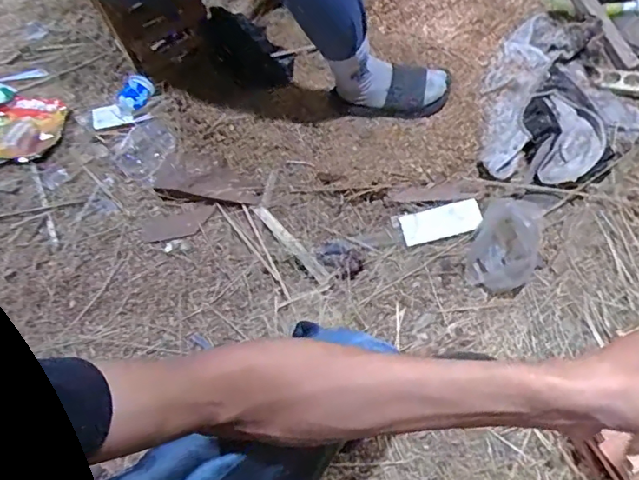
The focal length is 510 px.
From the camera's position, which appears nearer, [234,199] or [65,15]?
[234,199]

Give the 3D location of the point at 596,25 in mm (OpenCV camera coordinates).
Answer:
(632, -489, 1156)

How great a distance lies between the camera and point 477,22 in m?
1.227

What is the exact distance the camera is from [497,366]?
1.087 ft

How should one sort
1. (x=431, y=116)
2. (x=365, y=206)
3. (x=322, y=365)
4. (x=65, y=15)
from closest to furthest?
(x=322, y=365) → (x=365, y=206) → (x=431, y=116) → (x=65, y=15)

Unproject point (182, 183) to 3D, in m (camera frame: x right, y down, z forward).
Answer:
(-0.286, -0.119, 1.060)

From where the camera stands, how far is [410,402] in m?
0.339

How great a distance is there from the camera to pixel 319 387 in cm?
35.2

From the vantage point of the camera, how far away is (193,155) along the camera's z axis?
110.6cm

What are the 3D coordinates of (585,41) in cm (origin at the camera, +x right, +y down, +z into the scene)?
(60.4, -45.1, 115.0)

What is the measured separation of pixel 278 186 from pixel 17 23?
0.823 m

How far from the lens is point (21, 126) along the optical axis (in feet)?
3.683

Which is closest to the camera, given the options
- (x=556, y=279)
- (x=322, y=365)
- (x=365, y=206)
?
(x=322, y=365)

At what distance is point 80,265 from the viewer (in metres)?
0.985

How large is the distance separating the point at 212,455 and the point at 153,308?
594 millimetres

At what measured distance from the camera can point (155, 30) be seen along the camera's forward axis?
3.855ft

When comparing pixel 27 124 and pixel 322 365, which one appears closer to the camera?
pixel 322 365

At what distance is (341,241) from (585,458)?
1.784 ft

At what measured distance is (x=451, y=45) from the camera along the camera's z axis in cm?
122.2

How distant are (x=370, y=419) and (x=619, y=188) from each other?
2.969ft

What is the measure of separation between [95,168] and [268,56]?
0.494 meters

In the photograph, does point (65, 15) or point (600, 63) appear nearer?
point (600, 63)

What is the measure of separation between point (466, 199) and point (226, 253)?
0.496 m
